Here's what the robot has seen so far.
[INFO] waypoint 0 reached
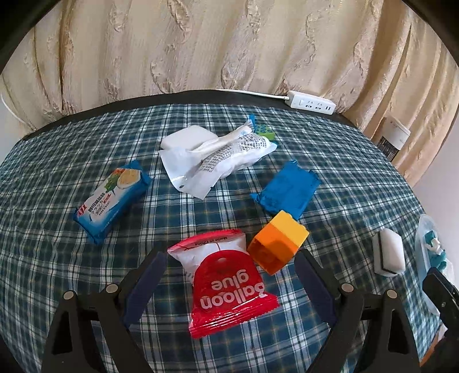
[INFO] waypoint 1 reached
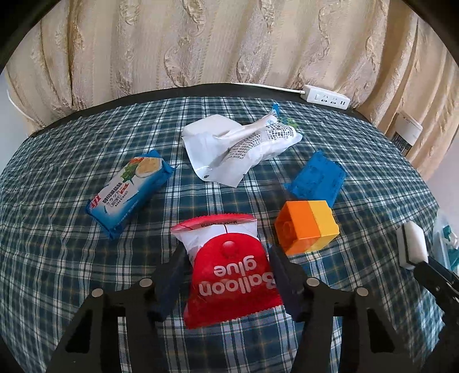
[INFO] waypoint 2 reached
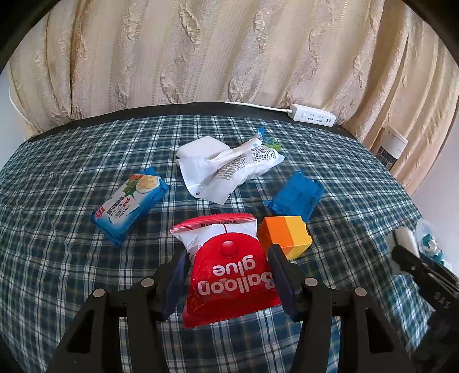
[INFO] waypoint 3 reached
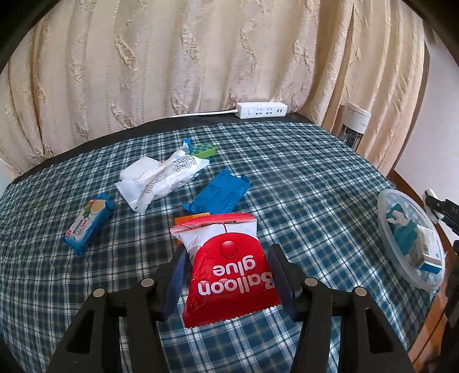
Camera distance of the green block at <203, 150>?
I'd say 30.9 centimetres.
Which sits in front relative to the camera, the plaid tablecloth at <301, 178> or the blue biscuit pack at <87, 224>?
That's the blue biscuit pack.
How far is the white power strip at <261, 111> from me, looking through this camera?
48.9 centimetres, roughly.
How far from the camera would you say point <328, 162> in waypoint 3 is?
Roughly 34.4 centimetres.
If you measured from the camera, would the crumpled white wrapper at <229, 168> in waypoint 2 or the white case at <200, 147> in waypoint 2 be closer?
The crumpled white wrapper is closer to the camera.
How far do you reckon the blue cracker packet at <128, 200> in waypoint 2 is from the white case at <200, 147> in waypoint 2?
It's about 11.1 centimetres.
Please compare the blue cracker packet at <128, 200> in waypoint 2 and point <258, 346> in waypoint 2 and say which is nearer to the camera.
Looks like point <258, 346> in waypoint 2.
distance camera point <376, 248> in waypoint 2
Somewhere near 18.2 centimetres.
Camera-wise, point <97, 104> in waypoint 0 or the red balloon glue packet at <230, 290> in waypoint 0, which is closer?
The red balloon glue packet at <230, 290> in waypoint 0 is closest.
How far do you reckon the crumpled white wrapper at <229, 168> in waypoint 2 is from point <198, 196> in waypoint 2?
Around 4.5 centimetres.
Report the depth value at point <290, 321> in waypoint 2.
Roughly 12.0 centimetres.
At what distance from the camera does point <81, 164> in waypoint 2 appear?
Maybe 20.7 centimetres.
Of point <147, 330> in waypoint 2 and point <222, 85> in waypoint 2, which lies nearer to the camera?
Point <147, 330> in waypoint 2 is closest.
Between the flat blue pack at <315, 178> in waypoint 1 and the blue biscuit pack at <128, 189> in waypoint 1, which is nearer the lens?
The blue biscuit pack.
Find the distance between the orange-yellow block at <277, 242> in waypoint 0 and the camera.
Around 12.6 centimetres.
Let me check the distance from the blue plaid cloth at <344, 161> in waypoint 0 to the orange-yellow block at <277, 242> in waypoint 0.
Just about 26.3 centimetres.
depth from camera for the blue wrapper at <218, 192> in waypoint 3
Approximately 22.4 centimetres.
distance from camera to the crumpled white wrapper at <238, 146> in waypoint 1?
Close to 15.5 centimetres.
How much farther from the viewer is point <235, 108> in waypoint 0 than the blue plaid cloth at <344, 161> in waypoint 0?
It's 6.2 centimetres deeper.
